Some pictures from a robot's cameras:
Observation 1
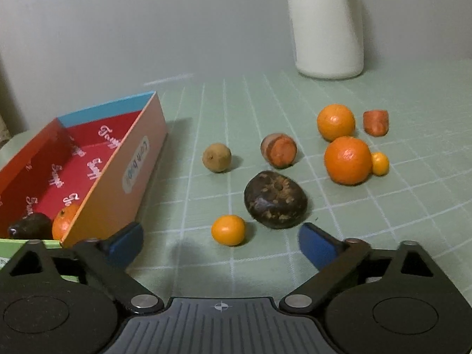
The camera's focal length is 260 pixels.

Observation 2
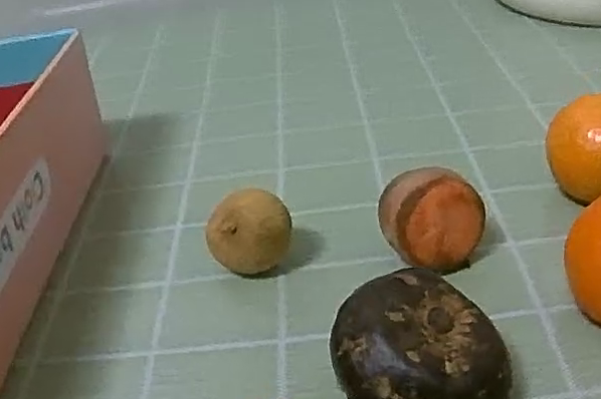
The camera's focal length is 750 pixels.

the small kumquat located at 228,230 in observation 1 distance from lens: 163 millimetres.
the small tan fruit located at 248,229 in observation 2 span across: 27 millimetres.
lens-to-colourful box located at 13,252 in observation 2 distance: 221 millimetres.
